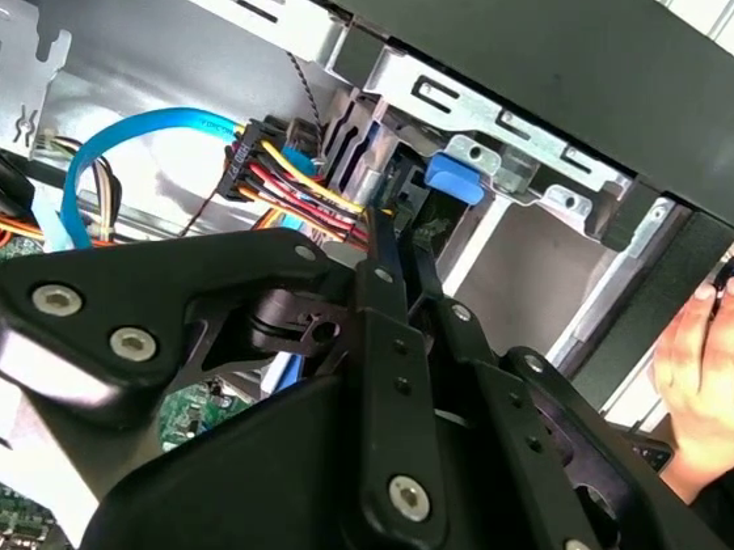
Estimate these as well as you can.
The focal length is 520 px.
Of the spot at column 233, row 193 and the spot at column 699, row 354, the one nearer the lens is the spot at column 233, row 193.
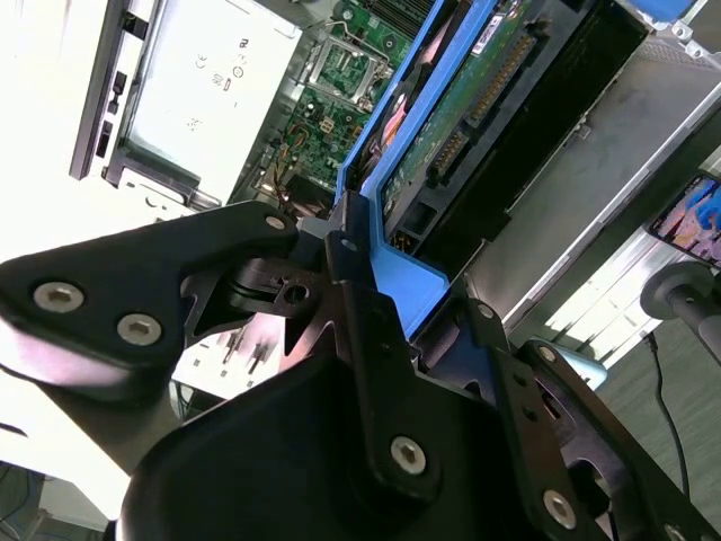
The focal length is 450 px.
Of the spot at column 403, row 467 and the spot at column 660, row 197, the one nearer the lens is the spot at column 403, row 467.
